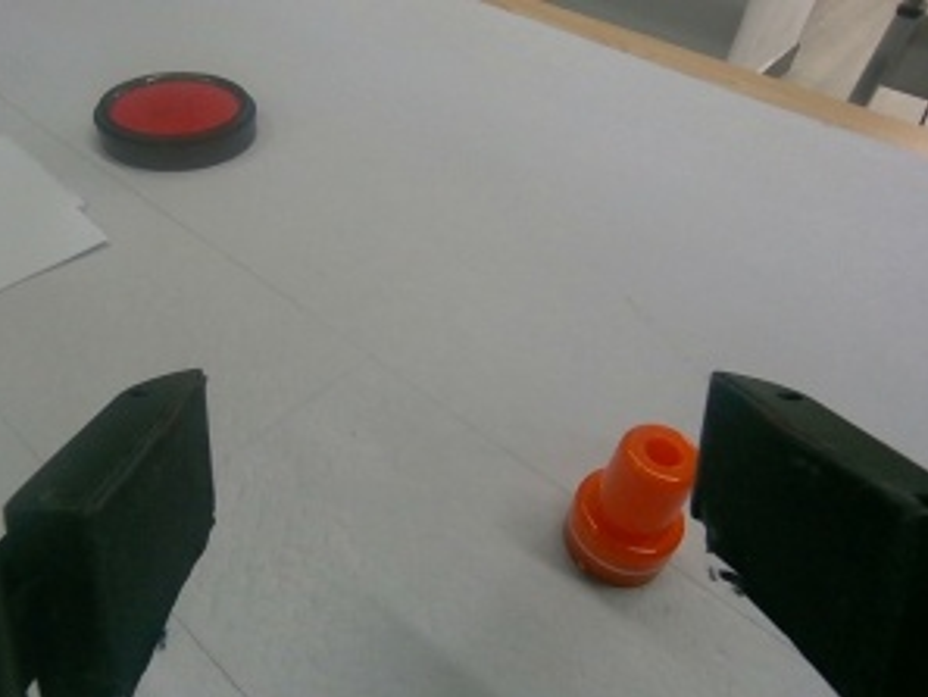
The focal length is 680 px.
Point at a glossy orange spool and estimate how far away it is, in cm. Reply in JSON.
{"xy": [626, 517], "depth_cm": 15.3}
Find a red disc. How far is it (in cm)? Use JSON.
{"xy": [167, 107], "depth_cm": 29.8}
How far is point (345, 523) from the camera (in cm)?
17.3
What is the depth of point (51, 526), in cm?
6.3
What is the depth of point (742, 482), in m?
0.088
